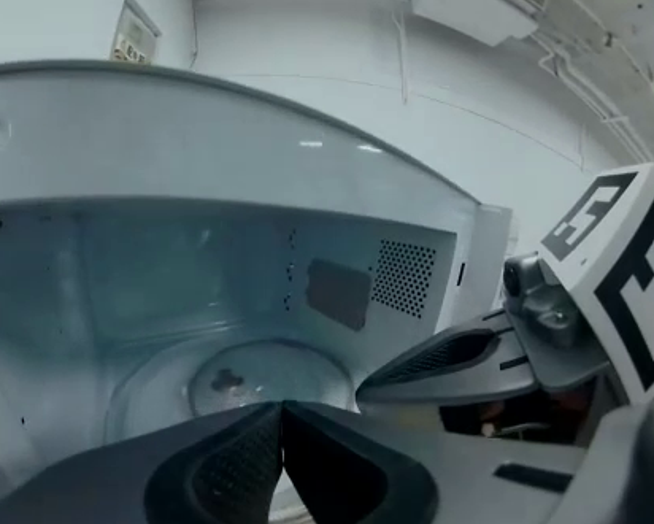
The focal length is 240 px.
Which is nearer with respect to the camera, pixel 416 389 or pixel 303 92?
pixel 416 389

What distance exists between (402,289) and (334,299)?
0.310 feet

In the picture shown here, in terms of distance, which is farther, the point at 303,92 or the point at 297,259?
the point at 303,92

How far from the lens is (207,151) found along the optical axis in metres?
0.06

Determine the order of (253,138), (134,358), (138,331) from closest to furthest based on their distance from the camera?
(253,138), (134,358), (138,331)

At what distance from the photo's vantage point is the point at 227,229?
326 millimetres

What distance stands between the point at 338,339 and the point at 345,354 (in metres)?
0.02

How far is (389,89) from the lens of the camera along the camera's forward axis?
5.901 feet

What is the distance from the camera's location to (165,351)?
9.65 inches

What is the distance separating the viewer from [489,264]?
0.711 feet

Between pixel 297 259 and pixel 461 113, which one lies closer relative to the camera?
pixel 297 259

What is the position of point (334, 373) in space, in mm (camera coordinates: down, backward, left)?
(130, -266, -12)

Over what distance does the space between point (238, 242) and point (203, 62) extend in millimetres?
2163

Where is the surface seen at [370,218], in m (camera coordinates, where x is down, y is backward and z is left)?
(-0.021, -0.115, -0.021)

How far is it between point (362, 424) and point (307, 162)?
0.10 meters

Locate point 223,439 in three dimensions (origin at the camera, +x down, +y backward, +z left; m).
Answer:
(0.060, -0.064, 0.033)

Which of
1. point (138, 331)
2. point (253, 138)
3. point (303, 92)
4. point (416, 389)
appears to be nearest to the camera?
point (253, 138)

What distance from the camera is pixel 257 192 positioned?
0.07 metres

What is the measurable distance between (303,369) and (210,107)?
0.27 metres

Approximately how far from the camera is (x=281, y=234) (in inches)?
14.01

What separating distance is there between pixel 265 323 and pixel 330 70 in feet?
6.94

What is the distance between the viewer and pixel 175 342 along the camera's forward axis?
27.3 cm

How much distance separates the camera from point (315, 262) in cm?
32.5
